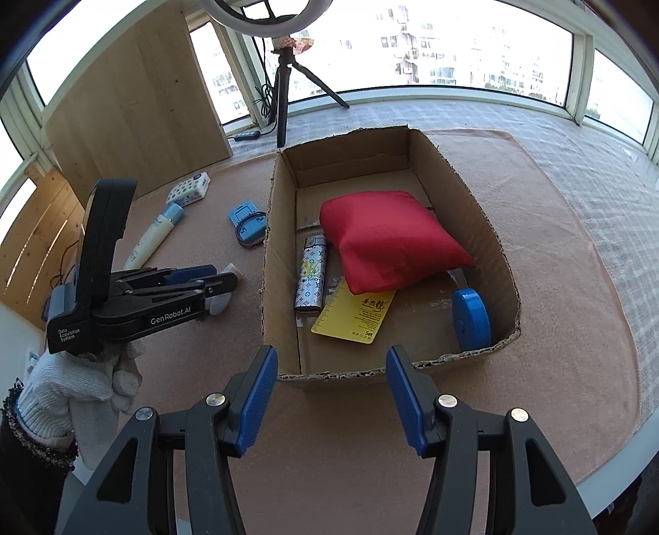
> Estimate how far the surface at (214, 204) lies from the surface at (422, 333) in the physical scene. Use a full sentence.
The surface at (422, 333) and the surface at (214, 204) sit about 33.9 centimetres from each other.
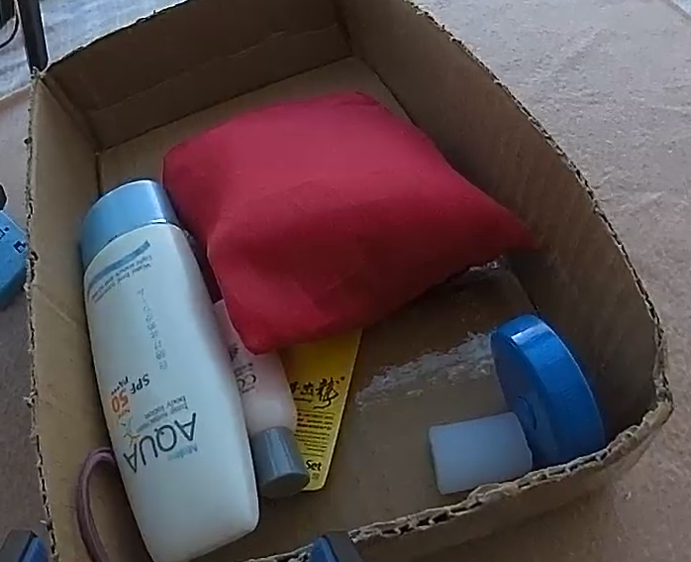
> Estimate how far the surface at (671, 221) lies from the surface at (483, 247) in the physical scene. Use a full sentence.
The surface at (483, 247) and the surface at (671, 221) sit about 10.7 centimetres from each other.
